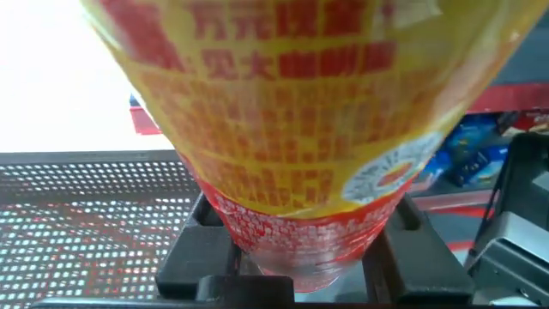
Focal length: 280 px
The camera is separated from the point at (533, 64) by 45 cm.
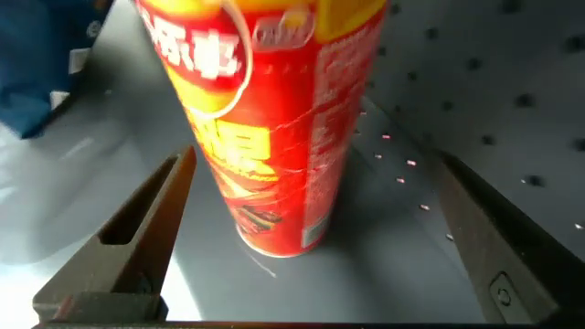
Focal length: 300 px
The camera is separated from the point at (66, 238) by 22 cm.
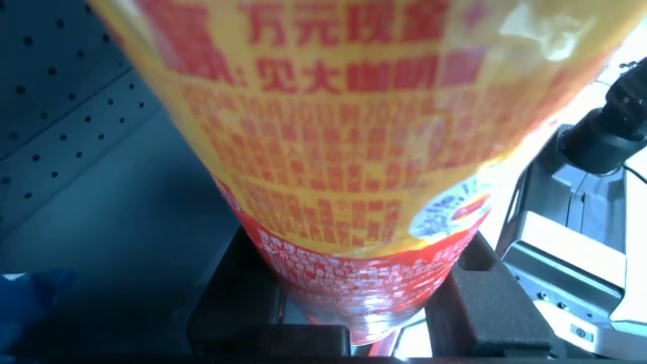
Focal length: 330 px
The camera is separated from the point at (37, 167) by 26 cm.
